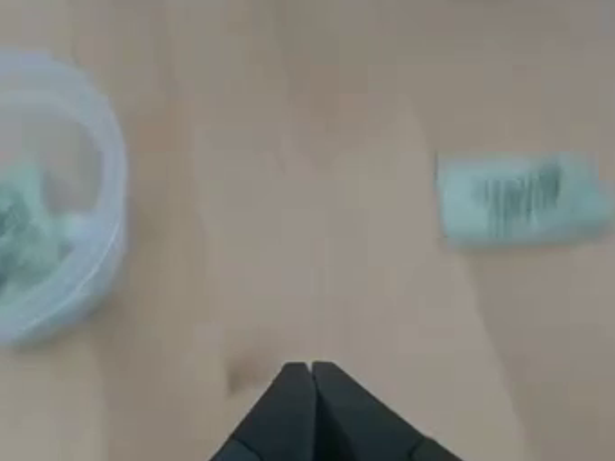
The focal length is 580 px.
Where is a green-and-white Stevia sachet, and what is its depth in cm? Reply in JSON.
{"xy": [518, 200], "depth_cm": 22.1}
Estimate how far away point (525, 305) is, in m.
0.209
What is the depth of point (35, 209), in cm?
23.5
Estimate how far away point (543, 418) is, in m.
0.194
